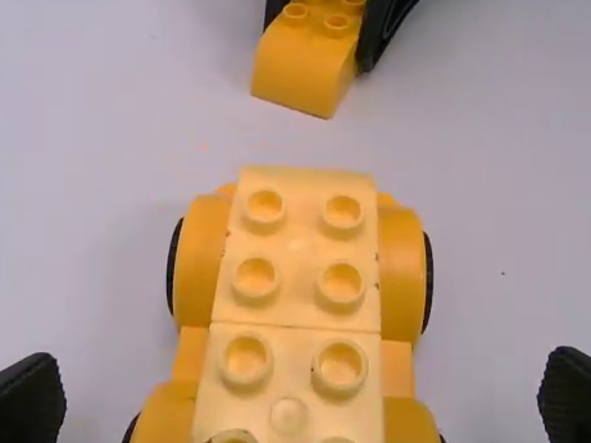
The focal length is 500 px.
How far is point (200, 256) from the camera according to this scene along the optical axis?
11.3 cm

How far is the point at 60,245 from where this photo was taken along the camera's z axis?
0.148 meters

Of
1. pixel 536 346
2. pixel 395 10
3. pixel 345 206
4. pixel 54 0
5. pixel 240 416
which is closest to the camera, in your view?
pixel 240 416

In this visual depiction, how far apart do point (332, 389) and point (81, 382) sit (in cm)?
7.3

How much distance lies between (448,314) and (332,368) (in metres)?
0.061

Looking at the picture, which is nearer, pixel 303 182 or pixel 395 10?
pixel 303 182

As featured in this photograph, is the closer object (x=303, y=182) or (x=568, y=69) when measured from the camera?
(x=303, y=182)

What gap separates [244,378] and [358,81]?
5.42 inches

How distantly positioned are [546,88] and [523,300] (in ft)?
0.316

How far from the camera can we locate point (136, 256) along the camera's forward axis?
146 millimetres

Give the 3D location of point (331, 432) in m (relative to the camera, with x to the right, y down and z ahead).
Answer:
(0.006, 0.034, 0.083)

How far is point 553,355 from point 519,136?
0.350 feet

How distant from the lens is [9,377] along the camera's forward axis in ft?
0.267

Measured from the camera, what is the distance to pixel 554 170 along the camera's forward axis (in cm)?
16.9

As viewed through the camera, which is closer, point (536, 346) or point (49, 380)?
point (49, 380)

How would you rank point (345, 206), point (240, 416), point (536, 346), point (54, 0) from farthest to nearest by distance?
point (54, 0) → point (536, 346) → point (345, 206) → point (240, 416)

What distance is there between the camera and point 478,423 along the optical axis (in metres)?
0.123

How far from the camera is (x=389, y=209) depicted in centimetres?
12.1

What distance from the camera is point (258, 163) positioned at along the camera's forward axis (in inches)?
6.58

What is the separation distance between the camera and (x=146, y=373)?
0.128 m

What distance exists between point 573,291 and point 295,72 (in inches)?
4.44

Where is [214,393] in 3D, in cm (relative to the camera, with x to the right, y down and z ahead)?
(-1.4, 2.9, 8.6)

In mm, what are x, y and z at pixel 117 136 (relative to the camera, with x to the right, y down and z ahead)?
(-62, -30, 173)
